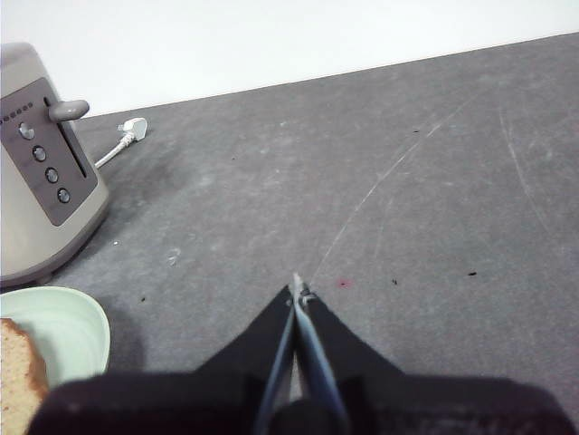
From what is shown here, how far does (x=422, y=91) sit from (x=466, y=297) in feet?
1.33

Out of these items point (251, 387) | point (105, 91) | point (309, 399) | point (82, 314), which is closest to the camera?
point (251, 387)

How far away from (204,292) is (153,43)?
58.0 centimetres

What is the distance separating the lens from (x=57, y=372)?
0.914ft

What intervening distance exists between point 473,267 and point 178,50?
652 millimetres

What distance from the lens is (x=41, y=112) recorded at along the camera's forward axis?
1.156 ft

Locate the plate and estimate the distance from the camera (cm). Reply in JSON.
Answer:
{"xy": [63, 327], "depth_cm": 30.8}

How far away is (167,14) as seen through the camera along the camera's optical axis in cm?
70.4

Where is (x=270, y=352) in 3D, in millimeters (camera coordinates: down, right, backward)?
(29, -6, -87)

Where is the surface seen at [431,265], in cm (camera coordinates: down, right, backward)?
(3.6, 10.0, -30.1)

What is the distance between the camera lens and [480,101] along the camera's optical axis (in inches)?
20.53

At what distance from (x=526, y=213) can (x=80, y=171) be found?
398mm

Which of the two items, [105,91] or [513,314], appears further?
[105,91]

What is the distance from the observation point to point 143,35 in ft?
2.38

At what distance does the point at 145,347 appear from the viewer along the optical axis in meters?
0.29

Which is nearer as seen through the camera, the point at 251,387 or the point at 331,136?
the point at 251,387

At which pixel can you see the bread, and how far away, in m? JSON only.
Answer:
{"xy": [18, 375], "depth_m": 0.259}

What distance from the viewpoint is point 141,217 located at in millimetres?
440

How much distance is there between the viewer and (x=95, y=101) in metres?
0.80
